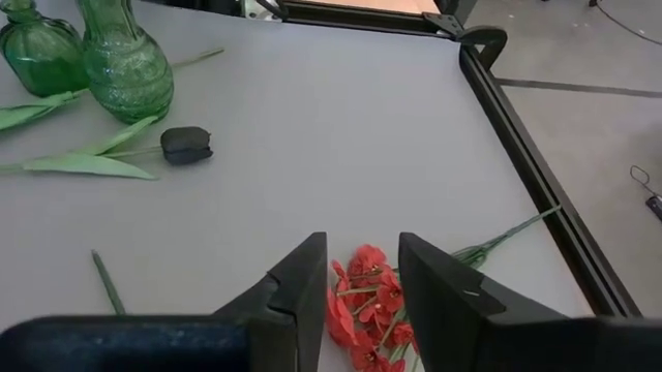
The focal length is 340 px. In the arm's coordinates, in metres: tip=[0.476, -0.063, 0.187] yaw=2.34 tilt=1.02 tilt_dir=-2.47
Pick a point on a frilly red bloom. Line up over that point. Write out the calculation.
Frilly red bloom: at (389, 290)
Going straight down, the gripper lands at: (308, 358)
Offset right in the picture ≈ 0.058 m
Offset up in the picture ≈ 0.044 m
Picture right, in the arm's axes = (cos(yaw), sin(yaw)) = (cos(2.34), sin(2.34)) = (-0.696, 0.718)
Picture up, in the arm's axes = (-sin(yaw), cos(yaw)) = (-0.718, -0.696)
Move = offset right × picture right + offset up × picture up = 0.058 × (-0.696, 0.718) + 0.044 × (-0.718, -0.696) = (-0.072, 0.011) m
Target = tip + move = (0.476, -0.063) + (-0.072, 0.011) = (0.404, -0.052) m
Distance to move = √((-0.072)² + 0.011²) = 0.073 m
Lined up already (within 0.02 m)? 0.073 ≥ 0.02, so no
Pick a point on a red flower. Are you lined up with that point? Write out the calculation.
Red flower: at (338, 315)
Going straight down, the gripper lands at: (308, 358)
Offset right in the picture ≈ 0.017 m
Offset up in the picture ≈ 0.021 m
Picture right, in the arm's axes = (cos(yaw), sin(yaw)) = (cos(2.34), sin(2.34)) = (-0.696, 0.718)
Picture up, in the arm's axes = (-sin(yaw), cos(yaw)) = (-0.718, -0.696)
Move = offset right × picture right + offset up × picture up = 0.017 × (-0.696, 0.718) + 0.021 × (-0.718, -0.696) = (-0.027, -0.002) m
Target = tip + move = (0.476, -0.063) + (-0.027, -0.002) = (0.449, -0.065) m
Distance to move = √((-0.027)² + (-0.002)²) = 0.027 m
Lined up (within 0.02 m)? 0.027 ≥ 0.02, so no
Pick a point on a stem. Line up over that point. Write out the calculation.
Stem: at (111, 290)
Going straight down, the gripper lands at: (308, 358)
Offset right in the picture ≈ -0.155 m
Offset up in the picture ≈ 0.040 m
Picture right, in the arm's axes = (cos(yaw), sin(yaw)) = (cos(2.34), sin(2.34)) = (-0.696, 0.718)
Picture up, in the arm's axes = (-sin(yaw), cos(yaw)) = (-0.718, -0.696)
Move = offset right × picture right + offset up × picture up = -0.155 × (-0.696, 0.718) + 0.040 × (-0.718, -0.696) = (0.079, -0.139) m
Target = tip + move = (0.476, -0.063) + (0.079, -0.139) = (0.555, -0.202) m
Distance to move = √(0.079² + (-0.139)²) = 0.160 m
Lined up already (within 0.02 m)? 0.160 ≥ 0.02, so no
